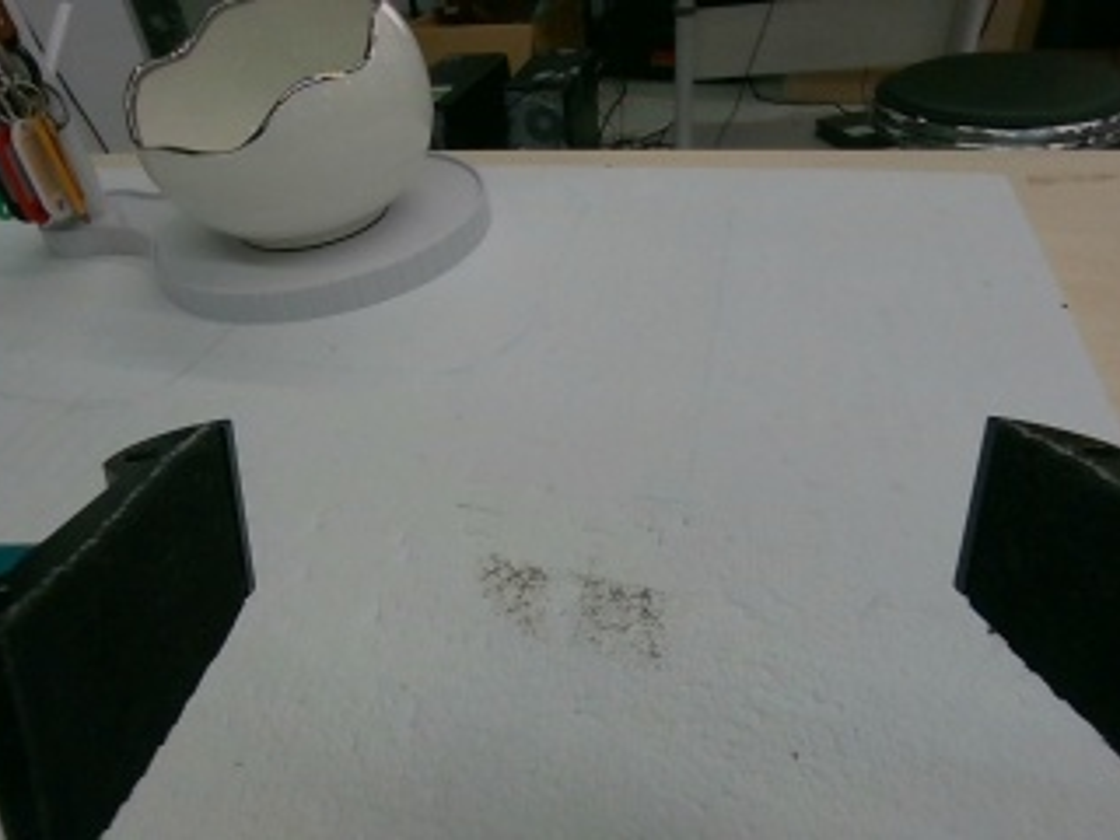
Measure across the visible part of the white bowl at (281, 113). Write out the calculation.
True size ≈ 13.1 cm
Opposite edges: (131, 124), (428, 124)
Size in the image = 428 - 131 = 297 px
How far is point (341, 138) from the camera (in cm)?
30.5
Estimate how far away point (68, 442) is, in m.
0.28
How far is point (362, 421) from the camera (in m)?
0.27
